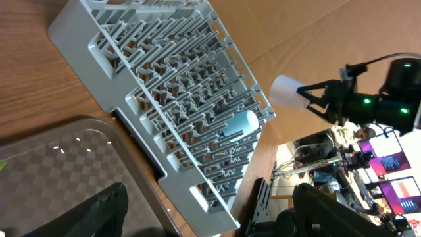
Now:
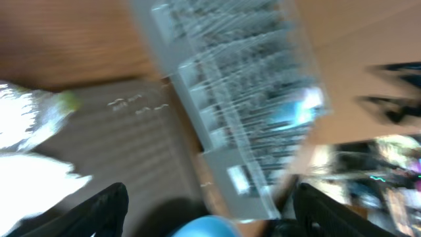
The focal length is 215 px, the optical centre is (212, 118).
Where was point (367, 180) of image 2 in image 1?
[328, 168]
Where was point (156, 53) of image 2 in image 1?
[100, 89]
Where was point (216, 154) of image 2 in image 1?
[175, 175]
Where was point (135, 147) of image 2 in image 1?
[91, 186]
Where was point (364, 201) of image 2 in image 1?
[331, 186]
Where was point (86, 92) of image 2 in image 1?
[27, 141]
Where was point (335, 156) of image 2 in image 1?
[297, 151]
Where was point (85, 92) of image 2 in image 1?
[26, 141]
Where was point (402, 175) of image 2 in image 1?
[354, 157]
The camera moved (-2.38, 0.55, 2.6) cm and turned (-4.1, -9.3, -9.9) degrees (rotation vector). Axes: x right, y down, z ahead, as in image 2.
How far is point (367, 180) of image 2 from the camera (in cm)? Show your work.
Same point in image 1: (328, 168)
Lens distortion: small
Corrected for the turn = (328, 168) rotated by (4.1, 9.3, 9.9) degrees = (364, 180)
Disparity in x = 364 - 367 = -3 px, too small to triangulate
Depth ≈ 253.3 cm
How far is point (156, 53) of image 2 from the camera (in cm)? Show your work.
Same point in image 1: (100, 89)
Lens distortion: small
Corrected for the turn = (100, 89) rotated by (4.1, 9.3, 9.9) degrees = (147, 61)
Disparity in x = 147 - 156 = -9 px, too small to triangulate
Depth ≈ 35.6 cm
